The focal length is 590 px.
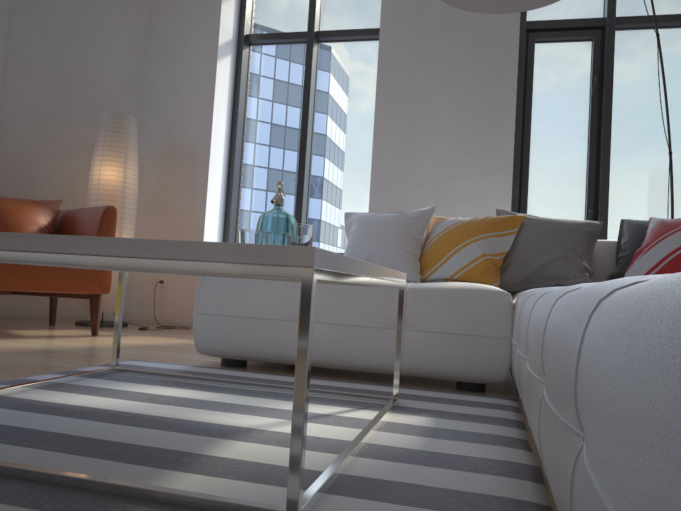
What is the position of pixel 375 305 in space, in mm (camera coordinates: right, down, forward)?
(141, 200, 2383)

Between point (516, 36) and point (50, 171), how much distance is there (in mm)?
3565

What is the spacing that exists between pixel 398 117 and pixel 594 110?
4.81 feet

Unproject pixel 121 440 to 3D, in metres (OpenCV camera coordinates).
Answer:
(-0.49, 0.41, 1.31)

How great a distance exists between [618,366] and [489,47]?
4122 millimetres

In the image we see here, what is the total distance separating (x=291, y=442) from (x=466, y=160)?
352 cm

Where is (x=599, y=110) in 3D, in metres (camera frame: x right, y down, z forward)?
(1.93, -1.08, 4.39)

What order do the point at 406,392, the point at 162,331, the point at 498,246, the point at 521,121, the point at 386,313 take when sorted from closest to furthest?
the point at 406,392 < the point at 386,313 < the point at 498,246 < the point at 162,331 < the point at 521,121

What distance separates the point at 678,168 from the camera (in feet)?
14.0

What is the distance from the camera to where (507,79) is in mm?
4134

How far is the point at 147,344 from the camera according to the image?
10.7 ft

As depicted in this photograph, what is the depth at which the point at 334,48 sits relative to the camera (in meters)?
4.95

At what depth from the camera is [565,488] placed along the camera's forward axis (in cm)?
70

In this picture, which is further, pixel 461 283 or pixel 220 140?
pixel 220 140

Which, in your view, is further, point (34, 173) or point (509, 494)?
point (34, 173)

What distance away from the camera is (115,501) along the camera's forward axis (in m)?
0.96

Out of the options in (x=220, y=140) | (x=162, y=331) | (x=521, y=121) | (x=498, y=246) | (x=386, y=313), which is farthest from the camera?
(x=220, y=140)

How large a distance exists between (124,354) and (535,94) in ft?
11.5

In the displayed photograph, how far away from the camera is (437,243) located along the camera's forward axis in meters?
3.01

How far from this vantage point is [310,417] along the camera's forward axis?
166cm

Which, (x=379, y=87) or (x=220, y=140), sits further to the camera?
(x=220, y=140)

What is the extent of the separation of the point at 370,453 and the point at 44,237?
2.68 feet

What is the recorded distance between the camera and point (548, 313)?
1083 millimetres
